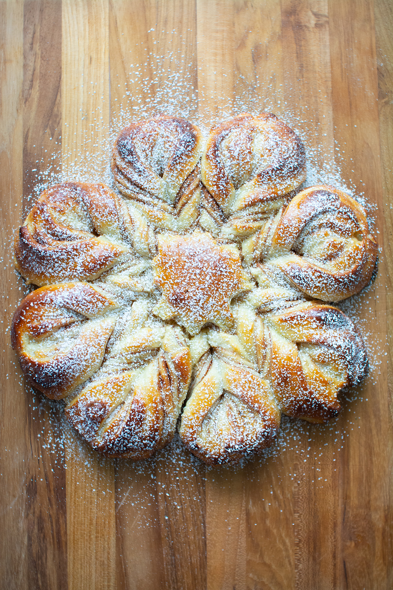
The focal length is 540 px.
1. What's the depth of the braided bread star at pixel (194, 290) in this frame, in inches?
Looks like 16.9 in.
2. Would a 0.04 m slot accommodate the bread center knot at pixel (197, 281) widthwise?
No
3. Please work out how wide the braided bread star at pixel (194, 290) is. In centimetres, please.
Just about 30.1 cm.
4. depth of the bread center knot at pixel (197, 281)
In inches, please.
Roughly 17.0 in from the viewpoint.
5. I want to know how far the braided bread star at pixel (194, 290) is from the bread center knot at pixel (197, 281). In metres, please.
Looks like 0.008 m.
